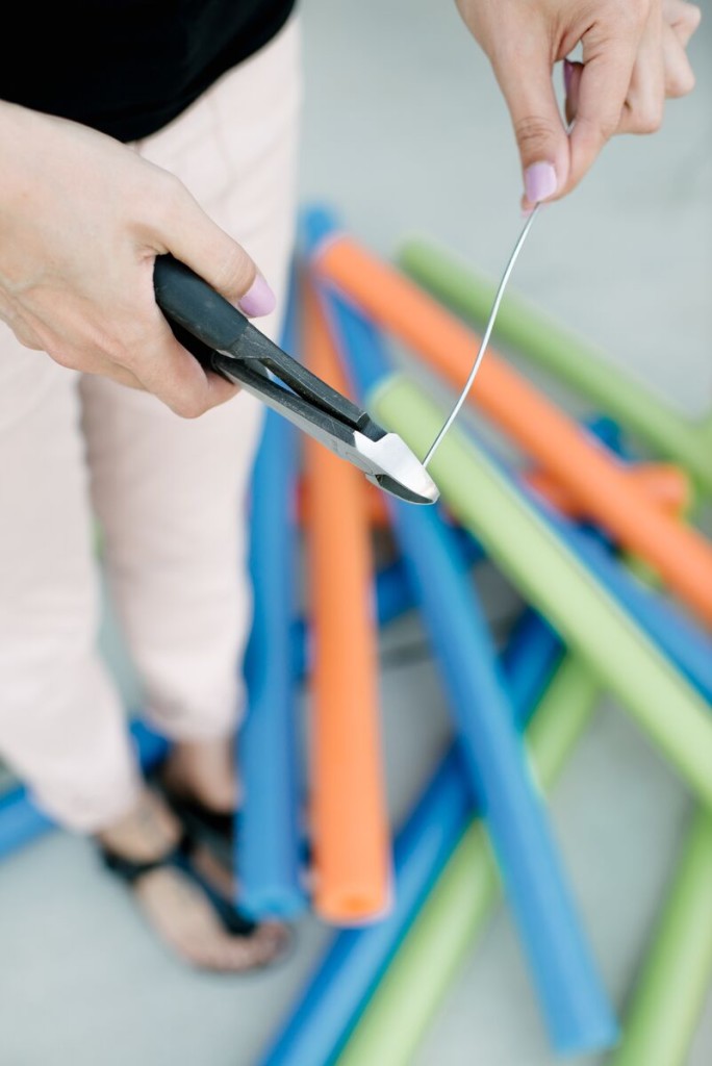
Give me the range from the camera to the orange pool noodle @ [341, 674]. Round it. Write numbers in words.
One hundred thirty-eight centimetres
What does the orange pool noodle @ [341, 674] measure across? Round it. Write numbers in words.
Six centimetres
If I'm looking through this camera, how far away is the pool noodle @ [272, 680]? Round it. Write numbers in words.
One hundred forty-one centimetres
